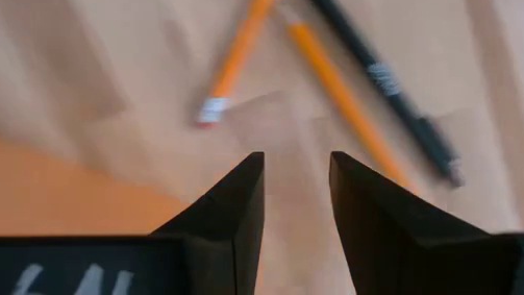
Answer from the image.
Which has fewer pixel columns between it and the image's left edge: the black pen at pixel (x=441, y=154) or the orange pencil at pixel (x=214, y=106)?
The orange pencil.
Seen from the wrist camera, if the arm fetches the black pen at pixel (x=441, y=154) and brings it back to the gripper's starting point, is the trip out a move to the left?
No.
